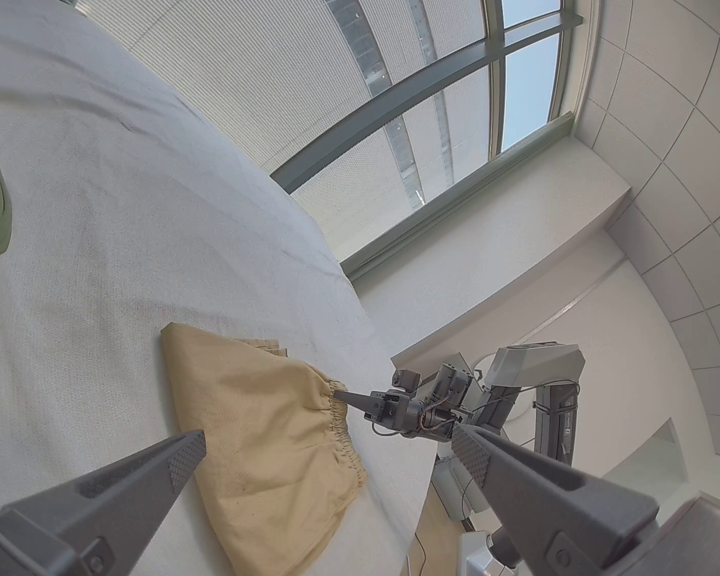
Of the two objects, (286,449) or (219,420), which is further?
(286,449)

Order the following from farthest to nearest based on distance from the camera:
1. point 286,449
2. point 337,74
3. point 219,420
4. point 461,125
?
point 461,125 → point 337,74 → point 286,449 → point 219,420

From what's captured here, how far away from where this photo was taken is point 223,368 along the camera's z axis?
229 millimetres

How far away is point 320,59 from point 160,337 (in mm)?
1352

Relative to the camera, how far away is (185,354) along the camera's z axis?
0.201m

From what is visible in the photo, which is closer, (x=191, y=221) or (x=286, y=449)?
(x=286, y=449)

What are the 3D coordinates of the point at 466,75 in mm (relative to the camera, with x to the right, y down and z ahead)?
(651, -1223, 1259)

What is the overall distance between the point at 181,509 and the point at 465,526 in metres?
3.123

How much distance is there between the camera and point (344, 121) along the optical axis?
132.2cm

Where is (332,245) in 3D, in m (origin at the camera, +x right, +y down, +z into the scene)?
(-0.211, -0.330, 2.044)

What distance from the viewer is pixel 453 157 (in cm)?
193.2

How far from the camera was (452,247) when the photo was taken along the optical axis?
2111 mm

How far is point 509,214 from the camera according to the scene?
6.711 ft

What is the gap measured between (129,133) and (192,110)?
1.877ft

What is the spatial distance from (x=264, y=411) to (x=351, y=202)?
66.63 inches

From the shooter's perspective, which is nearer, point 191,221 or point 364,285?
point 191,221

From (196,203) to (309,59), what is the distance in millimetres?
1041

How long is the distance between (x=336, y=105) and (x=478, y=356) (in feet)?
7.586

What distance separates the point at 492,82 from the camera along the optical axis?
1.480m

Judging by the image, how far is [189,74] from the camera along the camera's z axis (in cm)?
74.5

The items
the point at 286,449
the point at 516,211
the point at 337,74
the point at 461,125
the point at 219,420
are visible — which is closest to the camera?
the point at 219,420

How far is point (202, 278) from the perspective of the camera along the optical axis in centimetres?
32.6

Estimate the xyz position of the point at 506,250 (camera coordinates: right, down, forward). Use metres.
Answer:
(1.182, -0.307, 2.013)
